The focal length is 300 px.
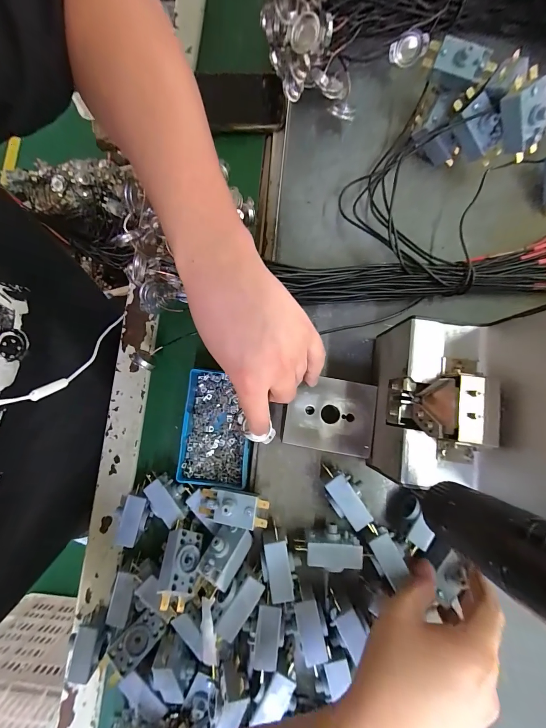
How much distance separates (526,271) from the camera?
303mm

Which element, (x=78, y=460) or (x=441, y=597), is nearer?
(x=441, y=597)

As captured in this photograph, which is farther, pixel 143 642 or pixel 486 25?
pixel 486 25

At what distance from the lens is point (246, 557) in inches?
10.98

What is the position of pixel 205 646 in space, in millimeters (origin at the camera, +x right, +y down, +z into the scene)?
(-59, 243, 267)

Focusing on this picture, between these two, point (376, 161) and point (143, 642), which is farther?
point (376, 161)

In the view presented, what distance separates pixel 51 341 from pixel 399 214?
0.39 meters

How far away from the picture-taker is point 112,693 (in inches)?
12.06

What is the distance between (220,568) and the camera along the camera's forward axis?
0.849 feet

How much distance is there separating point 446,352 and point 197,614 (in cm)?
31.8

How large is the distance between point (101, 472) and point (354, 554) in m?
0.26

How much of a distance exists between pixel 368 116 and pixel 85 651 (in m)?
0.62

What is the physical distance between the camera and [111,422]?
0.33 metres

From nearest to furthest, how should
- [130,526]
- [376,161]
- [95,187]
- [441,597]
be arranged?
[441,597]
[130,526]
[376,161]
[95,187]

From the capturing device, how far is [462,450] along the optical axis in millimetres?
225

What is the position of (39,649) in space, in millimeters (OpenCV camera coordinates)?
(-591, 719, 763)

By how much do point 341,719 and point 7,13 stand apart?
428mm

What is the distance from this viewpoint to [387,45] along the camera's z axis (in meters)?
0.33

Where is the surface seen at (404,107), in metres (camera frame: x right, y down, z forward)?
(0.149, -0.294, 0.341)

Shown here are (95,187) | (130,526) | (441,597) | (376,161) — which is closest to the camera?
(441,597)

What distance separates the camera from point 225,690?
0.25m

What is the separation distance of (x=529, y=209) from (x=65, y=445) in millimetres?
568

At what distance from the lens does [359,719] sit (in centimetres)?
17.7
